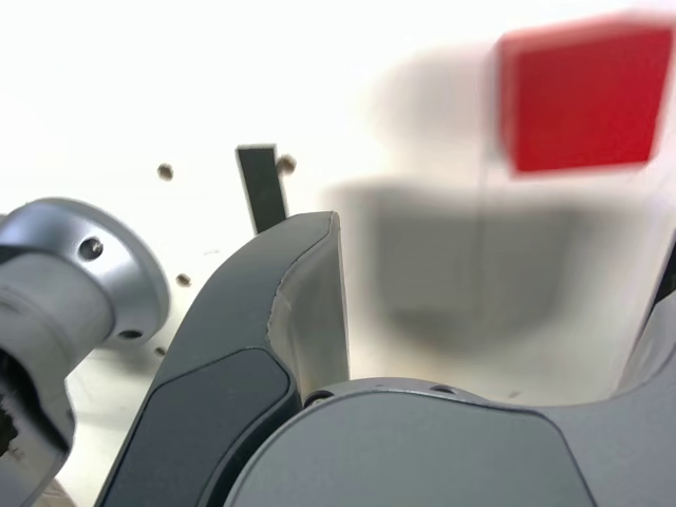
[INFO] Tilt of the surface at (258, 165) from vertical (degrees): 89°
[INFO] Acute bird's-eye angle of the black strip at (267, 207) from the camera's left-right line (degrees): 83°
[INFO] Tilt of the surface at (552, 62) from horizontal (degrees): 2°
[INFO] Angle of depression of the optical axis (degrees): 57°
